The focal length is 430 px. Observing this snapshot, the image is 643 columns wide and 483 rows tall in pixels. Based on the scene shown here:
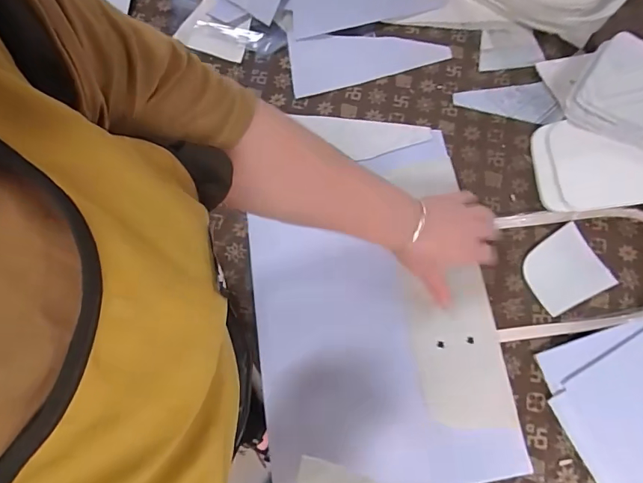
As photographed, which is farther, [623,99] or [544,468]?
[623,99]

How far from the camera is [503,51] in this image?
61.9 centimetres

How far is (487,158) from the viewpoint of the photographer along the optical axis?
573mm

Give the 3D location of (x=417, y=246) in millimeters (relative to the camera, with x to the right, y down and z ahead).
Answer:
(106, 5, 481)

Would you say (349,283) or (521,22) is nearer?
(349,283)

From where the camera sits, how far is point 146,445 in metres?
0.192

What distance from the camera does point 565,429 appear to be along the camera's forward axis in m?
0.473

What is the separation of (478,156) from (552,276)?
17.6cm

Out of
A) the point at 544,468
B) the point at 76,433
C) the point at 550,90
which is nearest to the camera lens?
the point at 76,433

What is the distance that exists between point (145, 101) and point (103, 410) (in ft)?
0.527

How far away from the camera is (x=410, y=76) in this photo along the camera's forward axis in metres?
0.606

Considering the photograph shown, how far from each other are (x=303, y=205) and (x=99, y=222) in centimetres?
22.6

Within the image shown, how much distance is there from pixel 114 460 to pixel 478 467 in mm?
397

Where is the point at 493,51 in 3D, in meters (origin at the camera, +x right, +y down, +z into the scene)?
(0.247, -0.275, 0.623)

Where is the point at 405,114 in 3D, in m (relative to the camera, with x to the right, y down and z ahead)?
(0.115, -0.175, 0.593)

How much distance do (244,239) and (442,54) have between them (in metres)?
0.389

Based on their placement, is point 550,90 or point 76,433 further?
point 550,90

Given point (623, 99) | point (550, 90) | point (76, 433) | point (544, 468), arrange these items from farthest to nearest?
point (550, 90) → point (623, 99) → point (544, 468) → point (76, 433)

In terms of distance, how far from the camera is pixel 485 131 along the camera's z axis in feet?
1.927

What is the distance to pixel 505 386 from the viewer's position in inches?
18.88

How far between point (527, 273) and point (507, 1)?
15.32 inches

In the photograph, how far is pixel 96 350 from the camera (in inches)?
6.83

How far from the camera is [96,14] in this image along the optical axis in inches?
8.18
